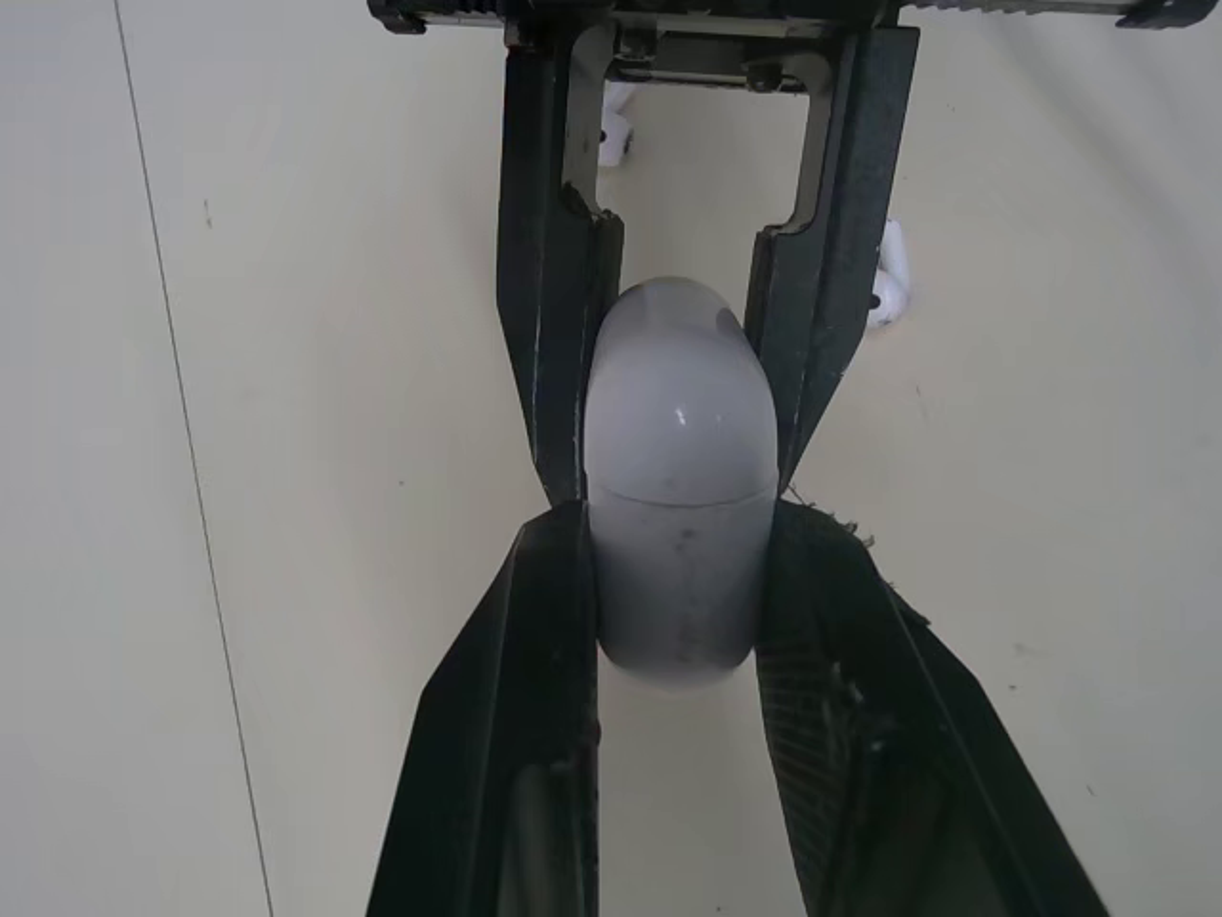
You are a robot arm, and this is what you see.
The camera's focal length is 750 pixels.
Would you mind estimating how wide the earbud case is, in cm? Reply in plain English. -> Probably around 2.1 centimetres.
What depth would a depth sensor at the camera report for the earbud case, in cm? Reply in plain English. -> That's 7.6 centimetres.
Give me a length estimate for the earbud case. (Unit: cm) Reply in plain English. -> My estimate is 4.7 centimetres.
